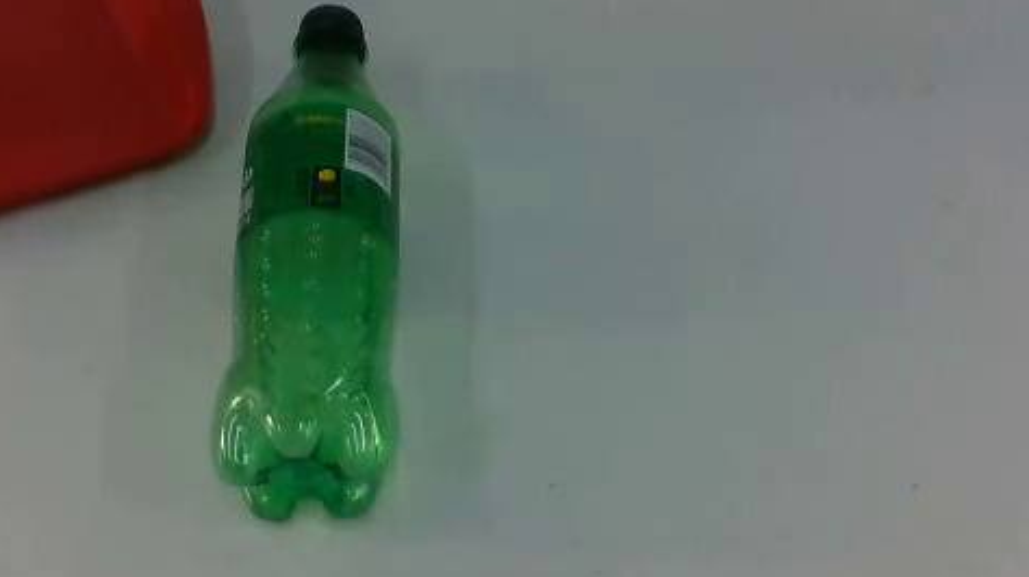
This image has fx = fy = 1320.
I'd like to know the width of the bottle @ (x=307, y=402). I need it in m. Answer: Around 0.058m across.
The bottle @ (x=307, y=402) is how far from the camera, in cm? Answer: Its depth is about 42.6cm.
